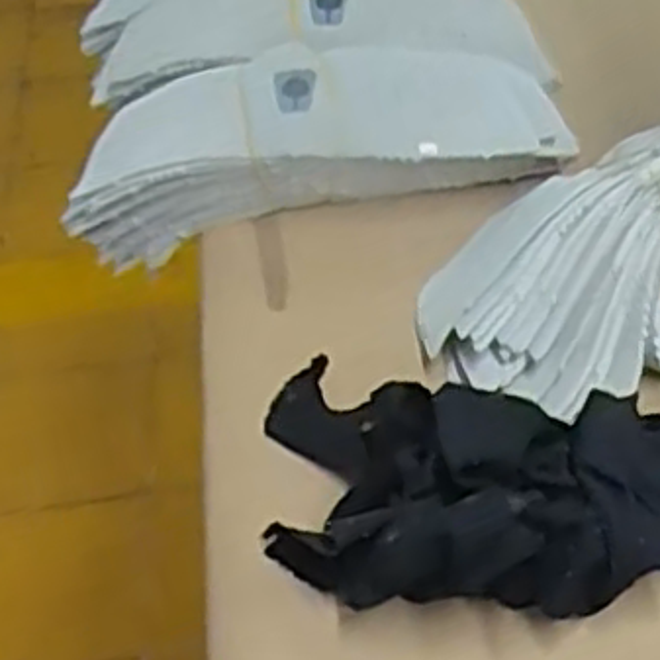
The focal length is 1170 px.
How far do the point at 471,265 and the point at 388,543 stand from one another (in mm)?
145

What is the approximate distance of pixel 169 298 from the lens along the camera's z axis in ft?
4.72

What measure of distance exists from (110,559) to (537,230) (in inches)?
37.58

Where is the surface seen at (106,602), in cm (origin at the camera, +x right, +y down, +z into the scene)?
(-23.6, 29.2, 128.9)

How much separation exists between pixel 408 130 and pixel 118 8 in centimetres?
18.7

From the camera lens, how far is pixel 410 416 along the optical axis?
40.9 cm

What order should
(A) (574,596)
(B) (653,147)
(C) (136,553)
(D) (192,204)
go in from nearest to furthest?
1. (A) (574,596)
2. (B) (653,147)
3. (D) (192,204)
4. (C) (136,553)

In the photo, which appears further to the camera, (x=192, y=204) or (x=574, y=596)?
(x=192, y=204)

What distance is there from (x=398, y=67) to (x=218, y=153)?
0.269ft

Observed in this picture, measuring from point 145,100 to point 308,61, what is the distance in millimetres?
77

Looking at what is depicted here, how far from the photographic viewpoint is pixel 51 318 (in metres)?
1.52

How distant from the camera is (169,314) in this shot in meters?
1.43

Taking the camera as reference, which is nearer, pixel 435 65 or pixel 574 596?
pixel 574 596

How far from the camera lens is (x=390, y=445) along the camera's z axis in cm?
40.1

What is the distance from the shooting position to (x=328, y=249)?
1.631ft

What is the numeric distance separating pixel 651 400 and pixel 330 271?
143 millimetres

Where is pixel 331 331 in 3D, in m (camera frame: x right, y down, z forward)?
(0.001, 0.001, 0.464)

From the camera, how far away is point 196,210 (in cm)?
50.9

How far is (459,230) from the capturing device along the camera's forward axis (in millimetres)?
493

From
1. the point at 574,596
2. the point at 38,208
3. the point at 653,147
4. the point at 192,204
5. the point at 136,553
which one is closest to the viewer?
the point at 574,596

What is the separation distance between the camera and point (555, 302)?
423 millimetres

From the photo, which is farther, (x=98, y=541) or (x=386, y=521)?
(x=98, y=541)

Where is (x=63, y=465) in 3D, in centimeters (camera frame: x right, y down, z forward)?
(-28.9, 15.0, 133.9)
